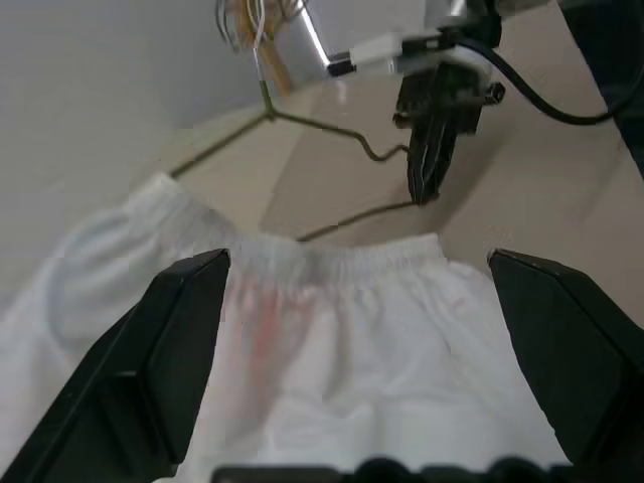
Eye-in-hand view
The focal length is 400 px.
Between the spot at (503, 175) and the spot at (277, 48), how far is it, in mm? 568 mm
Measured from the camera, is the spot at (375, 223) farther than the spot at (464, 336)? Yes
How much farther away does the spot at (419, 372) sit than the spot at (521, 287), in mm? 170 mm
